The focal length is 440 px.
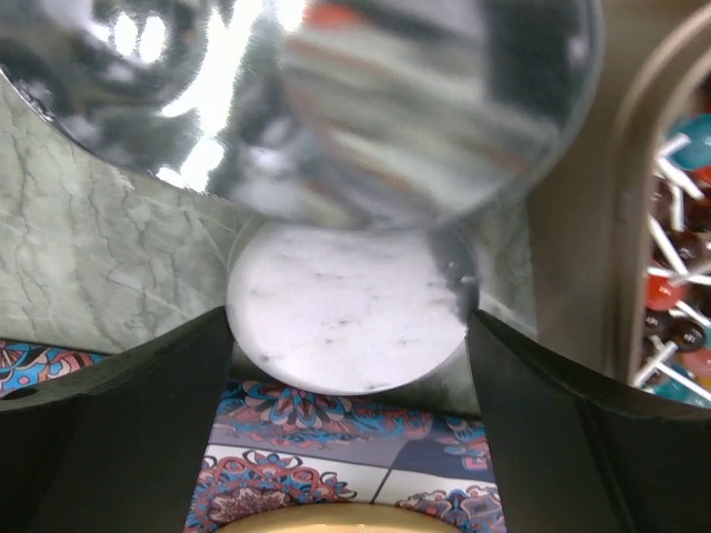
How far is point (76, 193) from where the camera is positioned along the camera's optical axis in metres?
0.134

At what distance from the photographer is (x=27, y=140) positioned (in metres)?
0.124

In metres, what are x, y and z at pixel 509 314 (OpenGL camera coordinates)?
(0.055, -0.019, -0.166)

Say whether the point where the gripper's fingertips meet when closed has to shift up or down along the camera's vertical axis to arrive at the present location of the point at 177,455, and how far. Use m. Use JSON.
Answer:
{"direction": "down", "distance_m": 0.028}

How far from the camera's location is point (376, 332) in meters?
0.145

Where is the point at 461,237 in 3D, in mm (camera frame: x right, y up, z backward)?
(30, 9, -134)

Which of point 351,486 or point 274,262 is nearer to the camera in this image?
point 274,262

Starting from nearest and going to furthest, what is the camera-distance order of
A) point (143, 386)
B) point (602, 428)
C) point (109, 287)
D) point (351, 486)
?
point (602, 428)
point (143, 386)
point (109, 287)
point (351, 486)

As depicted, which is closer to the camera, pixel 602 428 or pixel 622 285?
pixel 602 428

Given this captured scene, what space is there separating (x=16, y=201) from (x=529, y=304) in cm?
17.6

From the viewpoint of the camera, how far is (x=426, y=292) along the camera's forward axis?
0.454 feet

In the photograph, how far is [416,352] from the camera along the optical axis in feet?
0.492

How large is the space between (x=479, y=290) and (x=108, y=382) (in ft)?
0.392

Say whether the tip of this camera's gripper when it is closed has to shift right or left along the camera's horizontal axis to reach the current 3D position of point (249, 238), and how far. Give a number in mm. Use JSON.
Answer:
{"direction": "left", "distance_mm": 30}

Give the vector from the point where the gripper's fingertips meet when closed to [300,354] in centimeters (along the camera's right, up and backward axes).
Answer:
(-1.6, -1.2, 0.3)

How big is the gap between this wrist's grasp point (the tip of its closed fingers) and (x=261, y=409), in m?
0.059

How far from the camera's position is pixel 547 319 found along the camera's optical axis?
6.25 inches

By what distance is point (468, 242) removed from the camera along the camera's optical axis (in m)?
0.134

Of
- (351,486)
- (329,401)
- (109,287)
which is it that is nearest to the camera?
(109,287)

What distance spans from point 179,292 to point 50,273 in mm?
43

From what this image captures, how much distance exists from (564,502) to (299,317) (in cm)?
8.9

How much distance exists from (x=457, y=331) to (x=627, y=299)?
6.2 cm

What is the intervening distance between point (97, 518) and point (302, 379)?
3.10 inches

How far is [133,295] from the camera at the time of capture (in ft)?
0.510

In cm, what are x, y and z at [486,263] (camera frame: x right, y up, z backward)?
(4.3, 0.0, -15.3)

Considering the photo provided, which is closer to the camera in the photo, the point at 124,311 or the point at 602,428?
the point at 602,428

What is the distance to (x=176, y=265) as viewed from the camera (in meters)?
0.149
